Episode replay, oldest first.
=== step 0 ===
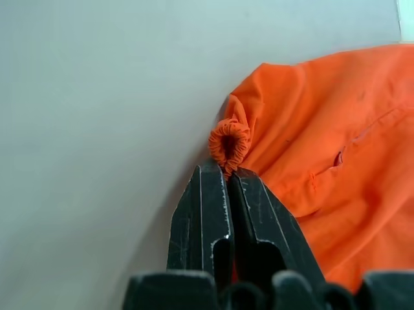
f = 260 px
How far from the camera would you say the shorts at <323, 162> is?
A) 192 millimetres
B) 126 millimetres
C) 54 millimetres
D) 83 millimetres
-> B
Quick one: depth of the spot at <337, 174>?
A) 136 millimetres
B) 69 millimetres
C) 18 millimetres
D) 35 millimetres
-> A
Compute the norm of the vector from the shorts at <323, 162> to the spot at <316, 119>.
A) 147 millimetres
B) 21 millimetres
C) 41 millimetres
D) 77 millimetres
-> B
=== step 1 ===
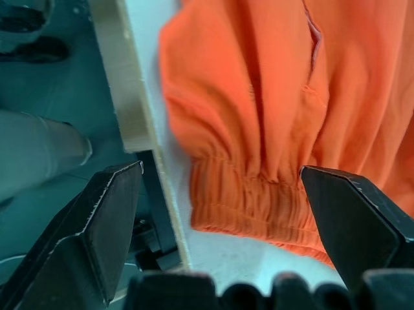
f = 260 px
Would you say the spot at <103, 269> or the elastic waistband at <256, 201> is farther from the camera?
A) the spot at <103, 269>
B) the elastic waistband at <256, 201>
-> B
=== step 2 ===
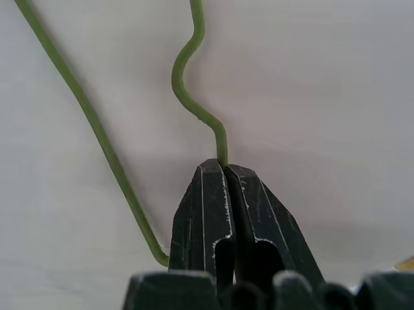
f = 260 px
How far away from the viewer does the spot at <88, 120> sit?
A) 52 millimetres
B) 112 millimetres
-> B
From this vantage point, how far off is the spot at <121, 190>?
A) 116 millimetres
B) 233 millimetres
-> A
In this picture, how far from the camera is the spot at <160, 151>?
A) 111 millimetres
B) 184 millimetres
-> A
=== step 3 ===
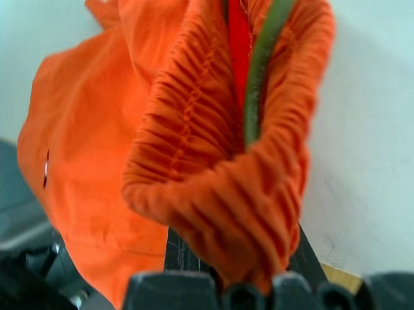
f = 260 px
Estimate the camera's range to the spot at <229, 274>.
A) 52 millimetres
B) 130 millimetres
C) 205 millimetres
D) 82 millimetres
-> D
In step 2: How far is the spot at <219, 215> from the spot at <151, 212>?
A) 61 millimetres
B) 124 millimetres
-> A
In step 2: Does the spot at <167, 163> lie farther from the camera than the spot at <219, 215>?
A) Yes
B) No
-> A
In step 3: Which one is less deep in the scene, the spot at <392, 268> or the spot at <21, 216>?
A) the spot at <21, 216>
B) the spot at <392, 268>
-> B
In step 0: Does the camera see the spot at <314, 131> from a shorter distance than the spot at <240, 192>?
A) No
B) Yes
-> A
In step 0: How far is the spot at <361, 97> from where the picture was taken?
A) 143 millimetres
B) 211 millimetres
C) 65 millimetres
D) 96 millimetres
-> A
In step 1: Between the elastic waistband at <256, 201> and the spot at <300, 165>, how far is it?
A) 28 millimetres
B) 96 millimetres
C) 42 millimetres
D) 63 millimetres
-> A
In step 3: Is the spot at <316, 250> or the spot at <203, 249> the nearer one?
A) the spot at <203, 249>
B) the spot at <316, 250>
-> A
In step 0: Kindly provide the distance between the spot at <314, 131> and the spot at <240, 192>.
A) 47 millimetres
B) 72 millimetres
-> B
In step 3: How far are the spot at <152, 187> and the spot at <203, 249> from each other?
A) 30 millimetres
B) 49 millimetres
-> A
